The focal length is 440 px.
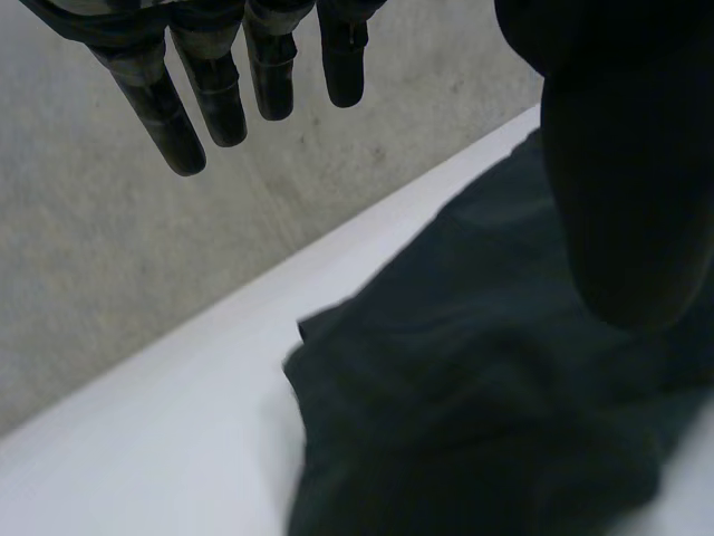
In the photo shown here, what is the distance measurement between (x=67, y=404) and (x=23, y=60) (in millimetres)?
446

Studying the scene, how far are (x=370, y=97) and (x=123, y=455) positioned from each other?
2.061ft

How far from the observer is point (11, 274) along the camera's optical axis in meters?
0.57

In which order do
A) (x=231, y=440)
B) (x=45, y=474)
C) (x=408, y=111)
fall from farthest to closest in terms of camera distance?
(x=408, y=111) > (x=45, y=474) > (x=231, y=440)

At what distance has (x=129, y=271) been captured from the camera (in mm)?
629

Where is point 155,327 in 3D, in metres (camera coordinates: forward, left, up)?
(0.653, 0.303, -0.084)

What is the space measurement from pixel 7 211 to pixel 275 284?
0.35 meters

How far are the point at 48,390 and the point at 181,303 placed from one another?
0.687 feet

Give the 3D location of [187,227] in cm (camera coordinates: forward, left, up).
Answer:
(65.3, 25.4, 6.7)

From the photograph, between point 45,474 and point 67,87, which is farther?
point 67,87

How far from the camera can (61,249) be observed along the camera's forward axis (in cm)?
59.1

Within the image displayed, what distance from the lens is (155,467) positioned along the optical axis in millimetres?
330

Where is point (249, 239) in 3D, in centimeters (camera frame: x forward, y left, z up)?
(69.4, 17.2, 5.1)

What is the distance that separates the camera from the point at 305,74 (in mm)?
694

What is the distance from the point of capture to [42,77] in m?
0.56

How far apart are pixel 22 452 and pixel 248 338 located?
0.30m

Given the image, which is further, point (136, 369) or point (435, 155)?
point (435, 155)

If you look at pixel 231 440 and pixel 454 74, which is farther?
pixel 454 74

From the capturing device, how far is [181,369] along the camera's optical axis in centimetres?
49.7

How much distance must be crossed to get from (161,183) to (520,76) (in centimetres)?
70.6

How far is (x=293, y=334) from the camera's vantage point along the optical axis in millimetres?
430

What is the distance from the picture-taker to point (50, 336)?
1.963ft

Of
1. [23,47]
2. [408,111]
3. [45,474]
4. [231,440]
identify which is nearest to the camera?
[231,440]
